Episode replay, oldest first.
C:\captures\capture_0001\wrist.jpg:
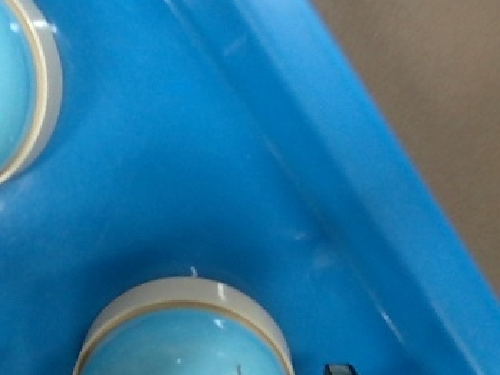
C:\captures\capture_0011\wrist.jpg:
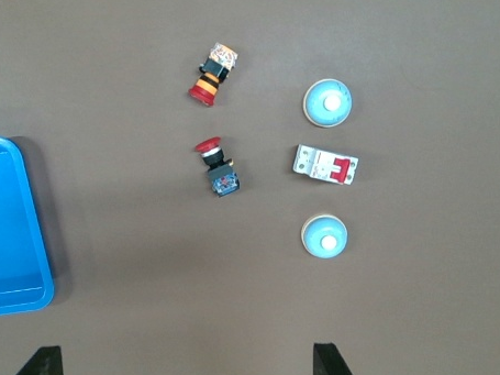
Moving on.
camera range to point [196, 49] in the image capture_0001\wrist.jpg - 14.5 centimetres
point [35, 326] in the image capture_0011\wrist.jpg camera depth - 64.7 centimetres
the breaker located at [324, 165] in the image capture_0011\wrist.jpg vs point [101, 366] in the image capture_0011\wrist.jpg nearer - The breaker located at [324, 165] in the image capture_0011\wrist.jpg
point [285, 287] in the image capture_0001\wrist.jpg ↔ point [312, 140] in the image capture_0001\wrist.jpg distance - 5.2 centimetres
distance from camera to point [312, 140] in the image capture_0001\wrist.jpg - 12.9 centimetres
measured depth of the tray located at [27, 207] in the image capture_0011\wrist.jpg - 58.1 centimetres
